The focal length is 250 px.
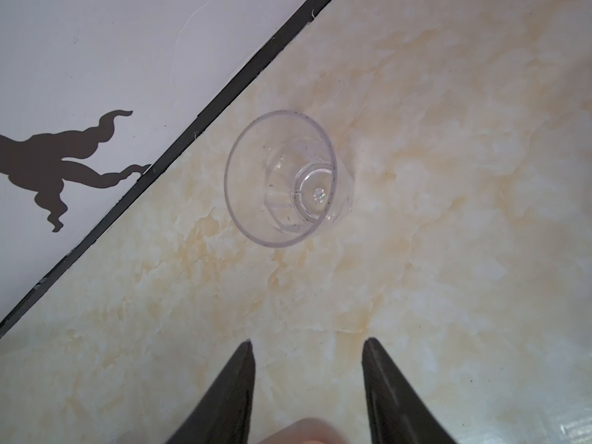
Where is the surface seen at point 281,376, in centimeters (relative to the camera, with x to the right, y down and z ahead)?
(-1.3, 14.4, 25.6)

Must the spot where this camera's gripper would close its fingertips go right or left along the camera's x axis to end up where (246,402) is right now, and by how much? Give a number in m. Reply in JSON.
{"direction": "left", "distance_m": 0.020}

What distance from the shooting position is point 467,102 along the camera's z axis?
0.612ft

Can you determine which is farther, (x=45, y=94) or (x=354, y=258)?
(x=45, y=94)

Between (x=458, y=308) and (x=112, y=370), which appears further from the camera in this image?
(x=112, y=370)

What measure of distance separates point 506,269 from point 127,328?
17.51 inches

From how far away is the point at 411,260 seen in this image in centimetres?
20.4

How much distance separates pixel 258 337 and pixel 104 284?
0.917ft

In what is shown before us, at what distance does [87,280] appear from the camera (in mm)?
415

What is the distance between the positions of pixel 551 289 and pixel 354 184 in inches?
6.14

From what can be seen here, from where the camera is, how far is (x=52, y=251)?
0.457 meters

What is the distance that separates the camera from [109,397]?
38.0 cm

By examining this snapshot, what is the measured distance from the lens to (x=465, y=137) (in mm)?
187

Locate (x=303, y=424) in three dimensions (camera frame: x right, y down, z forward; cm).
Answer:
(0.8, 18.0, 24.5)

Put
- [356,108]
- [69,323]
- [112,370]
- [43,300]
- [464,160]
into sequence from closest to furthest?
[464,160]
[356,108]
[112,370]
[69,323]
[43,300]

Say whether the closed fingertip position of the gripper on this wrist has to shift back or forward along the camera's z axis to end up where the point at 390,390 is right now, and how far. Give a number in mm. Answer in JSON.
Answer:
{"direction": "back", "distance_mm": 28}

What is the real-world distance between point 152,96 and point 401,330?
14.09 inches

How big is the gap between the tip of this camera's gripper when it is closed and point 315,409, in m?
0.186

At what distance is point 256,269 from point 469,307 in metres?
0.195

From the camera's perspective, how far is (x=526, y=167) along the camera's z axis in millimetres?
170

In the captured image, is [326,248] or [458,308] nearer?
[458,308]

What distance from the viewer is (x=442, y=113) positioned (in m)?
0.194

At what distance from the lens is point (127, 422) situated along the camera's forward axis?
1.182ft

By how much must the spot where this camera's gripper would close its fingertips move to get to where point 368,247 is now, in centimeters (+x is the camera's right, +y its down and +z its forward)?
(6.1, -2.5, 12.3)

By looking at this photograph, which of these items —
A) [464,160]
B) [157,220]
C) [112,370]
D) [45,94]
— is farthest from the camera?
[112,370]

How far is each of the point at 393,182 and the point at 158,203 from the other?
301 mm

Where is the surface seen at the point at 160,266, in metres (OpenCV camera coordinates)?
(-0.176, 0.053, 0.340)
